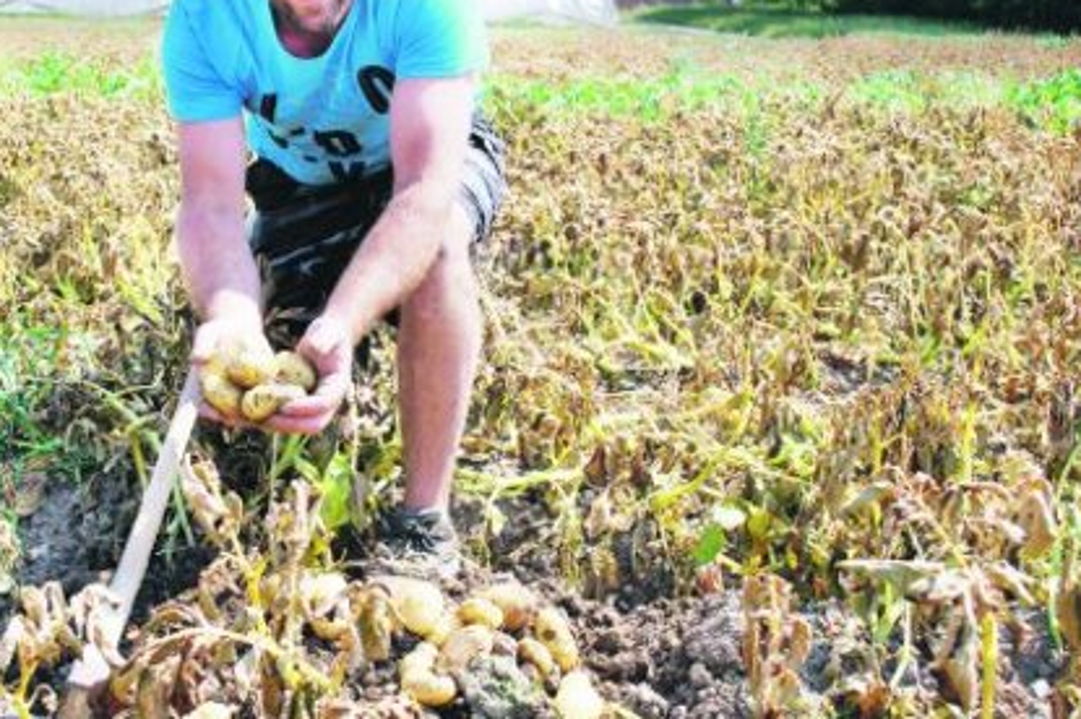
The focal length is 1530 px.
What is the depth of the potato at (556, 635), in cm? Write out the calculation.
Opposite edges: (538, 608), (579, 665)
Real size ≈ 11.5 cm
Size in the image = sqrt((579 - 538)^2 + (665 - 608)^2) = 70 px
Distance from the camera = focal length * real size / size in the image = 1530 * 11.5 / 70 = 251.4 cm
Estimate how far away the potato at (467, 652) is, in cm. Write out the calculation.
Opposite edges: (442, 667), (494, 631)
Real size ≈ 9.9 cm
Size in the image = sqrt((494 - 442)^2 + (667 - 631)^2) = 63 px
Distance from the camera = focal length * real size / size in the image = 1530 * 9.9 / 63 = 240.4 cm
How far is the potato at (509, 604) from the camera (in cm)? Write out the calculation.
Opposite edges: (491, 584), (526, 625)
Real size ≈ 9.2 cm
Size in the image = sqrt((526 - 491)^2 + (625 - 584)^2) = 54 px
Distance from the camera = focal length * real size / size in the image = 1530 * 9.2 / 54 = 260.7 cm
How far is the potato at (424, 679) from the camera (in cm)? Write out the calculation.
Opposite edges: (415, 647), (447, 705)
Real size ≈ 10.1 cm
Size in the image = sqrt((447 - 415)^2 + (705 - 647)^2) = 66 px
Distance from the camera = focal length * real size / size in the image = 1530 * 10.1 / 66 = 234.1 cm
